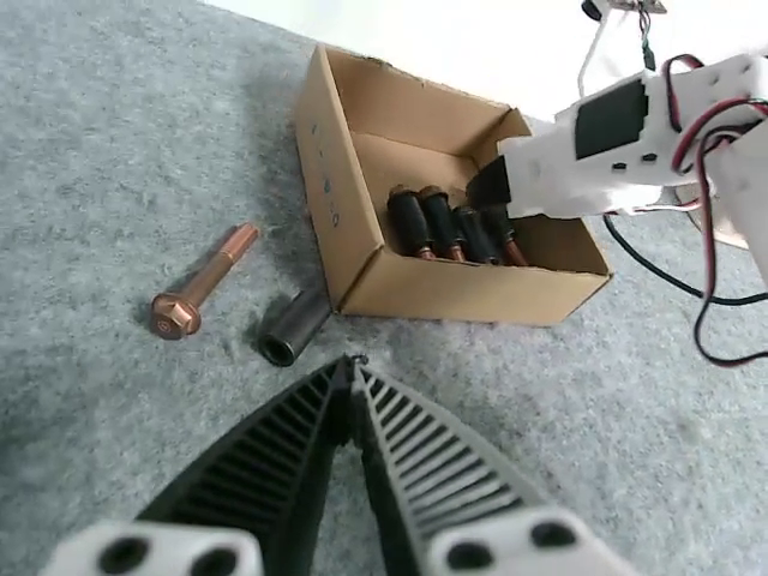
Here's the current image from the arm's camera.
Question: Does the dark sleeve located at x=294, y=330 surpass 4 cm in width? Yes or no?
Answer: no

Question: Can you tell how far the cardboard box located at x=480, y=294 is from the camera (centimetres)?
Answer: 27.8 cm

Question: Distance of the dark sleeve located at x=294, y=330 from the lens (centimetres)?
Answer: 23.0 cm

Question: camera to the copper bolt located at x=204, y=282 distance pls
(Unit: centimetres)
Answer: 23.1 cm

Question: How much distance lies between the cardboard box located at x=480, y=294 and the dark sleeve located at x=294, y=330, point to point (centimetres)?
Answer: 10.1 cm

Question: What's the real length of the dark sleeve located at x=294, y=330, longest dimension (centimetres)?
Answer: 4.1 cm

